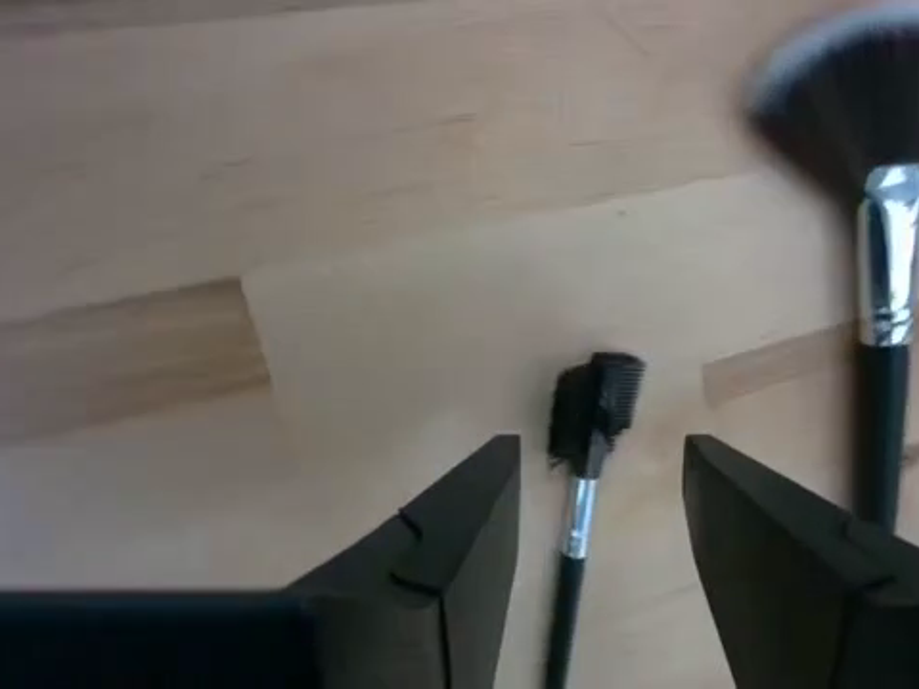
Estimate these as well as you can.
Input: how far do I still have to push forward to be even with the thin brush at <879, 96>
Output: Around 6.4 cm forward.
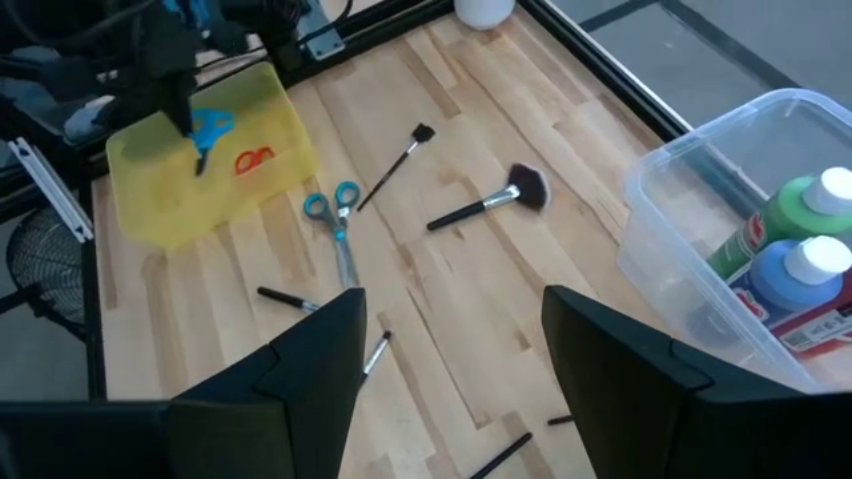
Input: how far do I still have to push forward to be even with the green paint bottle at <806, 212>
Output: Around 21.0 cm forward.
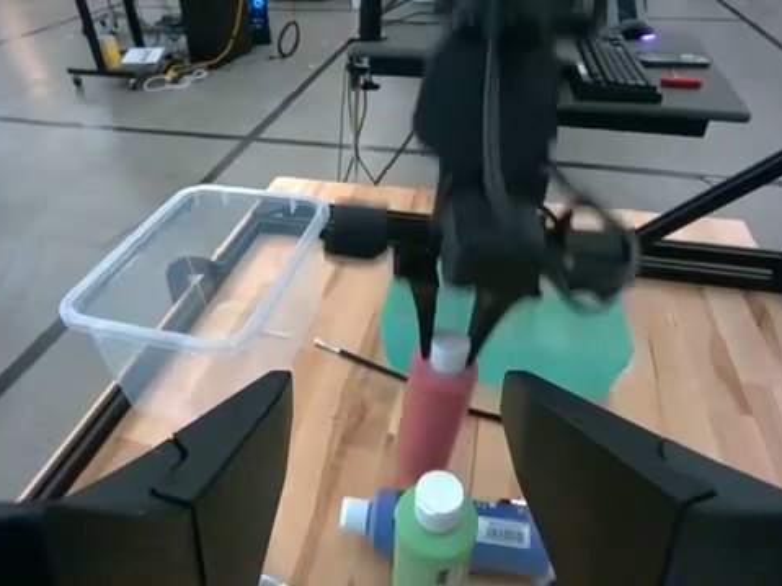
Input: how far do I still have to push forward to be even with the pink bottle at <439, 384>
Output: Around 23.3 cm forward.
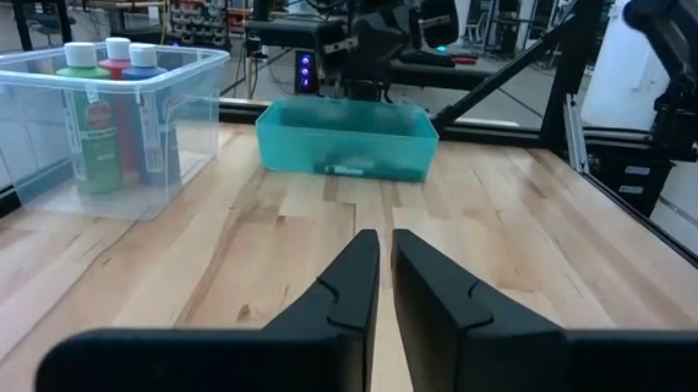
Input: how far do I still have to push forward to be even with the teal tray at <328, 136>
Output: Around 43.2 cm forward.
